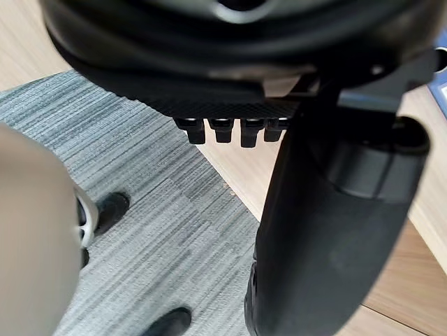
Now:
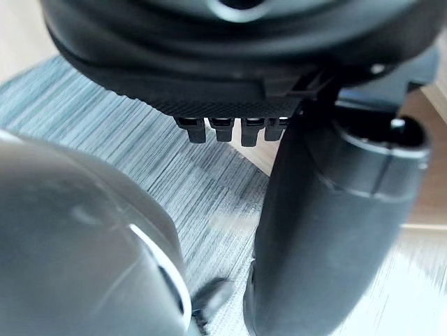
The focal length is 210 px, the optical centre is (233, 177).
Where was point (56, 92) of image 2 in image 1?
[66, 102]
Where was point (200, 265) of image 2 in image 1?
[160, 298]
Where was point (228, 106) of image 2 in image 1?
on the gripper
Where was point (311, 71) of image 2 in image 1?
on the gripper
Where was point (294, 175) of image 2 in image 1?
on the gripper
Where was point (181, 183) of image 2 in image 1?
[163, 208]
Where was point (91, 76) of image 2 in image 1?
on the gripper
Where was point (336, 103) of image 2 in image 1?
on the gripper
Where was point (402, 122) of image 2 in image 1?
on the gripper
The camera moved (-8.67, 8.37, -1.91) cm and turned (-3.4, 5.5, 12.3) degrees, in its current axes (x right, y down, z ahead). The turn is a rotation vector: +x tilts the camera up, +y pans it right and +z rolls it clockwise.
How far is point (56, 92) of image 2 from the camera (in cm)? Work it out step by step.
Same point in image 1: (66, 102)
Lens distortion: small
With the camera's turn undone = (66, 102) rotated by (3.4, -5.5, -12.3) degrees = (11, 124)
Parallax in x = 11 - 56 = -45 px
Pixels from centre = 11 - 233 = -222 px
Depth = (focal length × move right - pixels from centre × move ahead) / parallax = (210 × (-8.67) - (-222) × (-1.91)) / (-45) = (-1820.7 - 424.02) / (-45) = -2244.72 / (-45) = 49.9 cm
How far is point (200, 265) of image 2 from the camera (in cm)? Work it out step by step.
Same point in image 1: (160, 298)
Lens distortion: small
With the camera's turn undone = (160, 298) rotated by (3.4, -5.5, -12.3) degrees = (166, 300)
Parallax in y = 300 - 265 = 35 px
Pixels from centre = 300 - 177 = 123 px
Depth = (focal length × move down - pixels from centre × move ahead) / parallax = (210 × 8.37 - 123 × (-1.91)) / 35 = (1757.7 - (-234.93)) / 35 = 1992.63 / 35 = 56.9 cm
